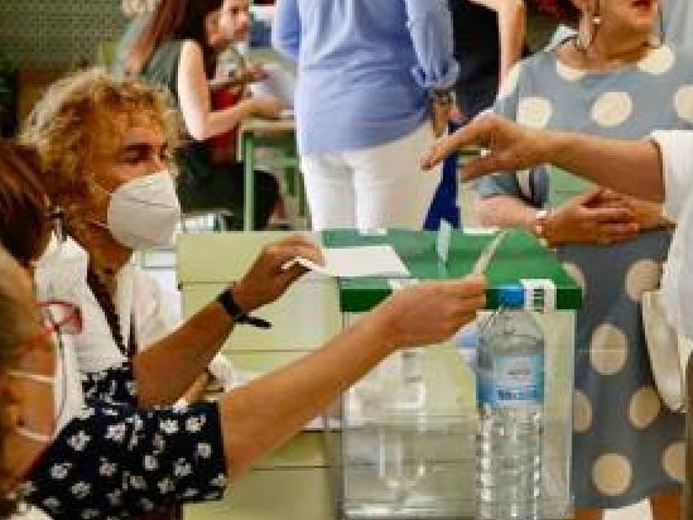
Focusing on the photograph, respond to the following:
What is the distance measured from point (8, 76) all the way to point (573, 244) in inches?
310

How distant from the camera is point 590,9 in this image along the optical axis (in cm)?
292

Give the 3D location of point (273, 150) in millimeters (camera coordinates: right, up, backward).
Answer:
(-295, 441, -6267)

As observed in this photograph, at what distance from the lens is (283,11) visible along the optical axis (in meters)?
4.89

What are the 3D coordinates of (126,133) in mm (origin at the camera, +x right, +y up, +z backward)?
(-347, 201, -2464)

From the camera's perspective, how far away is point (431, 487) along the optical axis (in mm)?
2159

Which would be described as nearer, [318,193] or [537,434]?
[537,434]

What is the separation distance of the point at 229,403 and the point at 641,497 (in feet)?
4.59

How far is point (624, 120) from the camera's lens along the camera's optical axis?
2.84m

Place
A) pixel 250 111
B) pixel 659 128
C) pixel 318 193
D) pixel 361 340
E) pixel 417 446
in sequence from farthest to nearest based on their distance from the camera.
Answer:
pixel 250 111, pixel 318 193, pixel 659 128, pixel 417 446, pixel 361 340

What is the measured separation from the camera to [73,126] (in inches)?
96.2

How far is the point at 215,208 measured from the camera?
20.6ft

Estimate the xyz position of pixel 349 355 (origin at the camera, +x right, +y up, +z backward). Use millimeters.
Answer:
(3, -116, -1889)

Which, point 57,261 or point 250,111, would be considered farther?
point 250,111

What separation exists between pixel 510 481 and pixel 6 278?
0.94 m

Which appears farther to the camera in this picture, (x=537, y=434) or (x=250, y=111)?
(x=250, y=111)

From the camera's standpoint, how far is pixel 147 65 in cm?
607

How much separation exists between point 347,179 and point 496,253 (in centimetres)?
258

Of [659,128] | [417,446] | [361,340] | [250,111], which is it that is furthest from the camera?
[250,111]

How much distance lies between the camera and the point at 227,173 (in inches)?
248

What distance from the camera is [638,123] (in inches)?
112

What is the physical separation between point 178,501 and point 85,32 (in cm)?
890

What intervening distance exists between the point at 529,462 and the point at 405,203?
2.61 m
